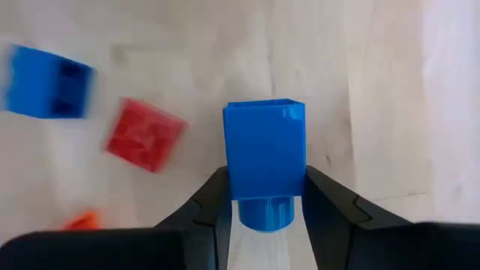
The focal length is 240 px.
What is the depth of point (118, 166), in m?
0.149
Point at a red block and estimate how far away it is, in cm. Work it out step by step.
Position in the image: (148, 130)
Edge pixels: (117, 123), (171, 148)
Apparent size = sqrt((171 - 117)^2 + (148 - 123)^2) = 60 px
Real size: about 3.1 cm
Depth = focal length * real size / apparent size = 240 * 3.1 / 60 = 12.4 cm
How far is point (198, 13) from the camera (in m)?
0.143
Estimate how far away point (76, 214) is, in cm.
15.0
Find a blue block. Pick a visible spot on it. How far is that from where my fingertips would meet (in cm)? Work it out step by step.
Where the fingertips would meet: at (264, 177), depth: about 10.9 cm
Blue block: at (47, 92), depth: about 11.6 cm
Ahead = object depth - fingertip depth = 11.6 - 10.9 = 0.7 cm
Right of the fingertips: about -10.4 cm
Down from the fingertips: about -3.9 cm
Total distance = sqrt(ahead^2 + right^2 + down^2) = sqrt(0.7^2 + (-10.4)^2 + (-3.9)^2) = 11.1 cm
